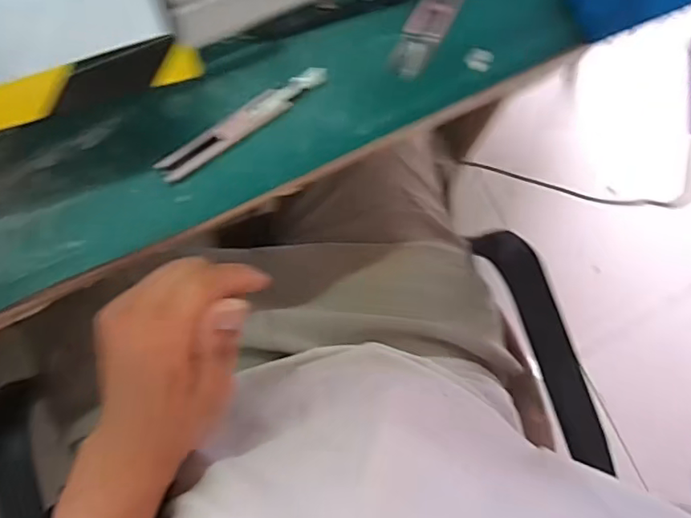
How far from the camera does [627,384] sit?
1221mm

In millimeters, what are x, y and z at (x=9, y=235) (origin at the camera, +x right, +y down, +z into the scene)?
(-235, -17, 397)

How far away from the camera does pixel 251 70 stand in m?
0.43

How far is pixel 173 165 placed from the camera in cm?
41.3

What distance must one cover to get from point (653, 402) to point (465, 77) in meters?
1.01

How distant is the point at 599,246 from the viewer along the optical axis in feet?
4.10

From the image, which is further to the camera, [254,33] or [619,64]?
[619,64]

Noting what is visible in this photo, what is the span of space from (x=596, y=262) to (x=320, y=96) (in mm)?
1016

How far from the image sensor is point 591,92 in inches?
49.29

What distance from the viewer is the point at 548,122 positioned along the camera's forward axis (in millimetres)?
1352

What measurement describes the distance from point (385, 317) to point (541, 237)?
35.11 inches

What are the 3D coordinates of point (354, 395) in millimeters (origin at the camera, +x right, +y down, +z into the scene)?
(7, 106, 436)

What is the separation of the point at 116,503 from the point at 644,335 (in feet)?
3.74

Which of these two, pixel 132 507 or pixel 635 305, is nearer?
pixel 132 507

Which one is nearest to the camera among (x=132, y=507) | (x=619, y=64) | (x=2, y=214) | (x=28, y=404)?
(x=132, y=507)

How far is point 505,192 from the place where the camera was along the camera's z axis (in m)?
1.25

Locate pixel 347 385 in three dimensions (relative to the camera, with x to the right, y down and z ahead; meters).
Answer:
(0.001, 0.101, 0.453)

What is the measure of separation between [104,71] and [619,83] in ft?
3.69

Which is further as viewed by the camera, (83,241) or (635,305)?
(635,305)

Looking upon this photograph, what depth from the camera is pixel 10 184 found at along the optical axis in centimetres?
40.2

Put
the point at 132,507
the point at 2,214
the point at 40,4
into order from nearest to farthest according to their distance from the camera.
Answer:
the point at 40,4 < the point at 132,507 < the point at 2,214

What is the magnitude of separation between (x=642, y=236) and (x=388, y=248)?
0.83 metres

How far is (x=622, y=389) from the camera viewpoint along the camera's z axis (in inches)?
48.37
